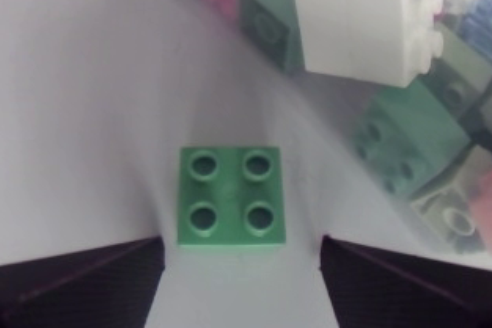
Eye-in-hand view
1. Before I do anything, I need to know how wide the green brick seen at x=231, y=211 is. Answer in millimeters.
Approximately 30 mm.
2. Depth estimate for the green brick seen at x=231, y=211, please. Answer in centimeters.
10.0 cm, roughly.
